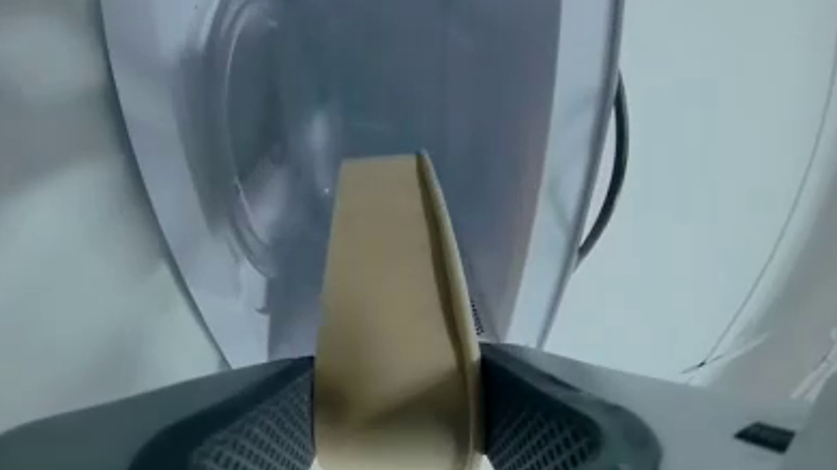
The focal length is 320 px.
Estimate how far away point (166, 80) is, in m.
0.149
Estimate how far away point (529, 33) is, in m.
0.161
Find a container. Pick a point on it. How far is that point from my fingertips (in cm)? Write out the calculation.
Where the fingertips would meet: at (423, 337), depth ≈ 11.0 cm
Container: at (395, 325), depth ≈ 9.8 cm
Forward = object depth - fingertip depth = 9.8 - 11.0 = -1.2 cm
Right of the fingertips ≈ -1.0 cm
Down from the fingertips ≈ -1.0 cm
Straight-line distance = √(forward² + right² + down²) = √((-1.2)² + (-1.0)² + (-1.0)²) = 1.9 cm
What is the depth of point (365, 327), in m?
0.098
